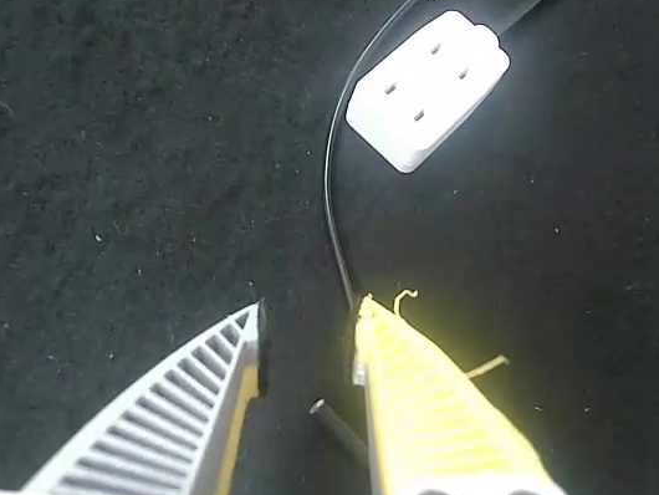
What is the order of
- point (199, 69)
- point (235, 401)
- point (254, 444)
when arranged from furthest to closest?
point (199, 69), point (254, 444), point (235, 401)

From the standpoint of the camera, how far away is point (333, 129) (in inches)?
7.17

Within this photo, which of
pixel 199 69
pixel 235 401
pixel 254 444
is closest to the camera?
pixel 235 401

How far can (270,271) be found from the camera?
0.167 meters

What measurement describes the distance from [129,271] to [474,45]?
0.409ft

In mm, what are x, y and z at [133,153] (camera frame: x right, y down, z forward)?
(-60, -29, 174)

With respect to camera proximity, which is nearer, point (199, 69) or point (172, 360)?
point (172, 360)

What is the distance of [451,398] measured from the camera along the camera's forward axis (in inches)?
3.93

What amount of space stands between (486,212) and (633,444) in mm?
79

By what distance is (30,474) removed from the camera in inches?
5.73

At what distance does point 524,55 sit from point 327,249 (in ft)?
0.335

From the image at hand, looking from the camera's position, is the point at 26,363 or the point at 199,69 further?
the point at 199,69

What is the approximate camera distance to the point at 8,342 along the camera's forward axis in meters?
0.154

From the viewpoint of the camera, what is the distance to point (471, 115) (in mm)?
192

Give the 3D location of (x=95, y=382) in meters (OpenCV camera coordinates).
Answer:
(-0.064, 0.037, 0.153)

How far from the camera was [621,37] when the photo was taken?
209 mm

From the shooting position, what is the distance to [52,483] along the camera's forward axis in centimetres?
7.8

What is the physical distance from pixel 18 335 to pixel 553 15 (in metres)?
0.207

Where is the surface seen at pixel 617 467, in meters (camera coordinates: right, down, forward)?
(0.081, 0.062, 0.161)

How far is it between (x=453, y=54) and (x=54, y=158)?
0.126 m

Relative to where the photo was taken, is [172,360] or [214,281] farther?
[214,281]

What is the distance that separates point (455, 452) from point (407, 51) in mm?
125

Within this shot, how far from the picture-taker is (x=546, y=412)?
16.4 cm
